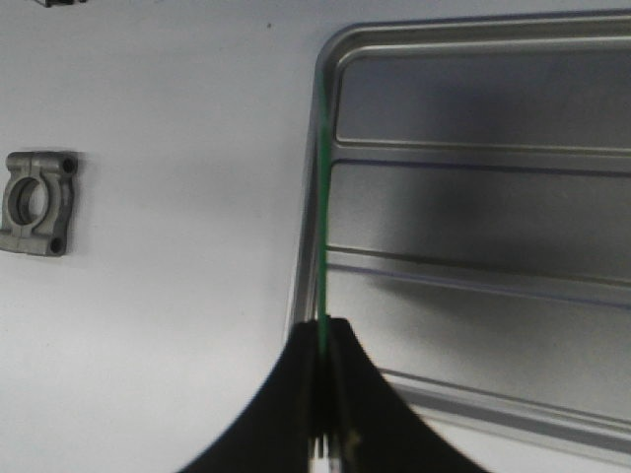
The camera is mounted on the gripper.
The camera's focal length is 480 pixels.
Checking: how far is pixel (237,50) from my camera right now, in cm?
23.1 cm
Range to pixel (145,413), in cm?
22.8 cm
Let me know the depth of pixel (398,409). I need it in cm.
7.7 cm
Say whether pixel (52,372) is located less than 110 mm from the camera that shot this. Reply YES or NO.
NO
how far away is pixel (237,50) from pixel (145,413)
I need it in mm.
176 mm
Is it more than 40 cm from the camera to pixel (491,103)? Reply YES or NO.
NO
